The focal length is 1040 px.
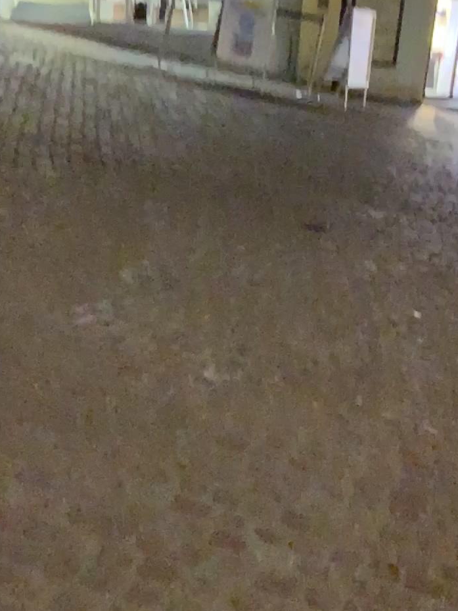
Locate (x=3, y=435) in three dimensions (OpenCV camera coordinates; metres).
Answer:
(-0.61, 0.35, 2.83)

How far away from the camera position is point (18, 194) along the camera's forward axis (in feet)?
15.8

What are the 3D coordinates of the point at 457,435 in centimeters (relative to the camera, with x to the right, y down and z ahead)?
(73, 41, 329)

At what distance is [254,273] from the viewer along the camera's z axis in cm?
461

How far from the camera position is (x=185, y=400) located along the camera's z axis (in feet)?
10.6

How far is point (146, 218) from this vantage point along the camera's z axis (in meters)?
4.92

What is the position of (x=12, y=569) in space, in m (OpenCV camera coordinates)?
(-0.46, 0.57, 2.23)

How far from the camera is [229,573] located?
2342 mm

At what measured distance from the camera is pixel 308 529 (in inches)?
102

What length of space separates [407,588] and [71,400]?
46.8 inches

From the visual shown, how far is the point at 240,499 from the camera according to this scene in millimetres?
2675

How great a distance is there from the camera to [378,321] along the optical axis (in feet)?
14.0

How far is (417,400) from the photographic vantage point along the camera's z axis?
352 centimetres
